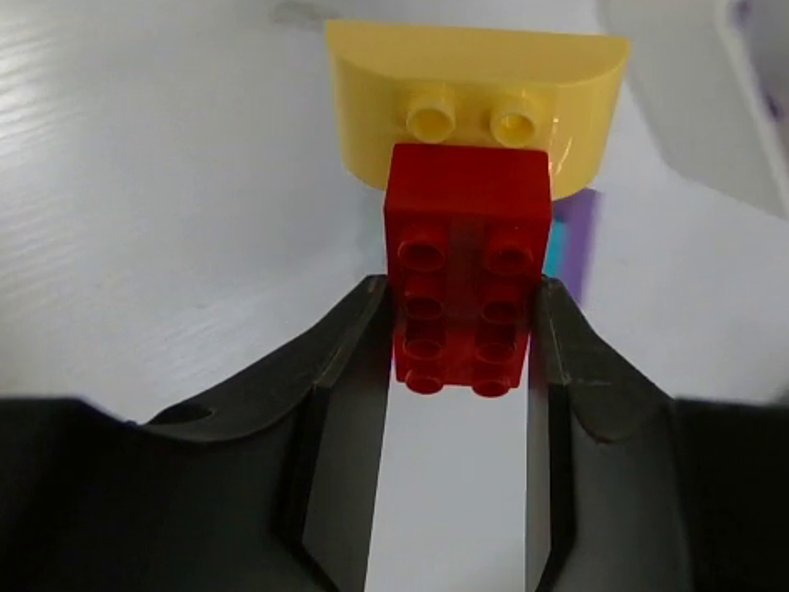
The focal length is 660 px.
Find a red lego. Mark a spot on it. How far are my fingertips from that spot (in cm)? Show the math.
Where the fingertips would meet: at (448, 295), depth ≈ 14.9 cm
Red lego: at (468, 208), depth ≈ 12.0 cm
Forward = object depth − fingertip depth = 12.0 − 14.9 = -2.9 cm
Right of the fingertips ≈ 0.5 cm
Down from the fingertips ≈ -1.9 cm
Total distance = √(forward² + right² + down²) = √((-2.9)² + 0.5² + (-1.9)²) = 3.5 cm
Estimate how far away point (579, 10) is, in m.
0.324
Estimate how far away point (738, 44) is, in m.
0.267
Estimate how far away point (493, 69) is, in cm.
12.4
